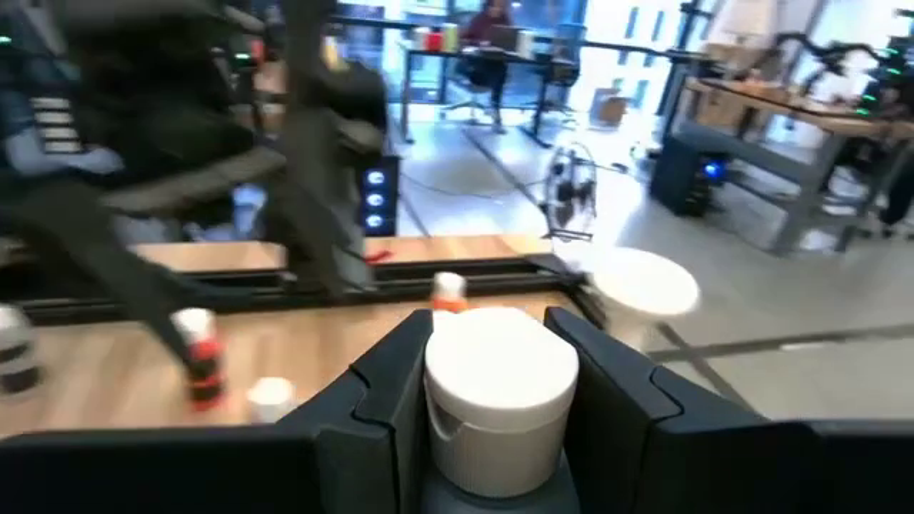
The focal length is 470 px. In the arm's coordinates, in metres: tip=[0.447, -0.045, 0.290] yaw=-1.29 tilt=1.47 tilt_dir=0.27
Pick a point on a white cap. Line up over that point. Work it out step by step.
White cap: pixel (500, 374)
Going straight down, the gripper lands: below the image
Offset right in the image ≈ -0.003 m
Offset up in the image ≈ -0.029 m (measured in the arm's xy plane; from this camera angle, the point appears above the landing spot)
Image right, in the arm's axes = (cos(yaw), sin(yaw)) = (cos(-1.29), sin(-1.29)) = (0.277, -0.961)
Image up, in the arm's axes = (-sin(yaw), cos(yaw)) = (0.961, 0.277)
Move = offset right × image right + offset up × image up = -0.003 × (0.277, -0.961) + (-0.029) × (0.961, 0.277) = (-0.029, -0.005) m
Target = tip + move = (0.447, -0.045) + (-0.029, -0.005) = (0.418, -0.050) m
Distance to move = √((-0.029)² + (-0.005)²) = 0.029 m
Lined up before moving (within 0.02 m)? 0.029 ≥ 0.02, so no
